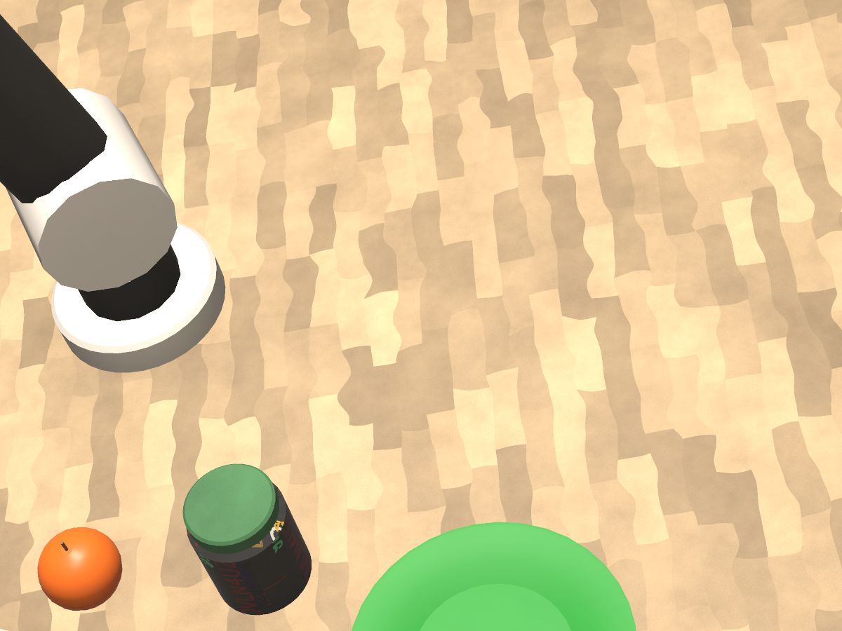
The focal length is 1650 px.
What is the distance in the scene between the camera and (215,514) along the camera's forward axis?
114.0cm

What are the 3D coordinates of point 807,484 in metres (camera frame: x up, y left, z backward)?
(-0.121, -0.277, -1.186)

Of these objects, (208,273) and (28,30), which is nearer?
(208,273)

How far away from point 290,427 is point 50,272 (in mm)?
220

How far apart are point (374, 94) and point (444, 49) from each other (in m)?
0.081

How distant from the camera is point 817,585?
3.727ft

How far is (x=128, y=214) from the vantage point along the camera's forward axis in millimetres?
1253

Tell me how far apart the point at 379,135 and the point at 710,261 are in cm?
33.5

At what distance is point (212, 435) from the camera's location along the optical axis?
1.313m

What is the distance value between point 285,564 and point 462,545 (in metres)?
0.128

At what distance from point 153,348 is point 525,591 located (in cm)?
37.9

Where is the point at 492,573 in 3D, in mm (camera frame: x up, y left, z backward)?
(-184, -51, -1181)

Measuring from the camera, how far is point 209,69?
5.200ft

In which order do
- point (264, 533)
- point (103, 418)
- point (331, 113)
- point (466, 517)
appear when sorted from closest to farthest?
point (264, 533), point (466, 517), point (103, 418), point (331, 113)

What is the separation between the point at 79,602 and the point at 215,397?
0.213 metres

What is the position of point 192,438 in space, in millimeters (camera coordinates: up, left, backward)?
(-98, 182, -1314)

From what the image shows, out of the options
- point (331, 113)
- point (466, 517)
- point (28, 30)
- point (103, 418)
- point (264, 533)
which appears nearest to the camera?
point (264, 533)

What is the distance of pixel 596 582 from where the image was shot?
1153 millimetres

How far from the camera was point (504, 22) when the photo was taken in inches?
60.98

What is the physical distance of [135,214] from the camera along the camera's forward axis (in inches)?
49.46

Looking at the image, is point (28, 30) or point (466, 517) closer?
point (466, 517)

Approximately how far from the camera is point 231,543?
112.5 centimetres
